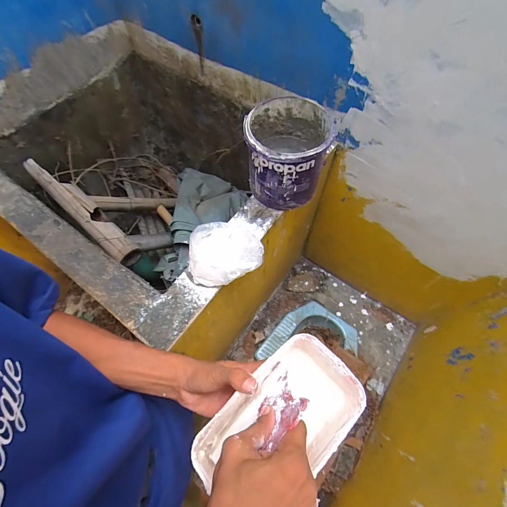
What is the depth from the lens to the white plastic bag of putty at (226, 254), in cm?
61.8
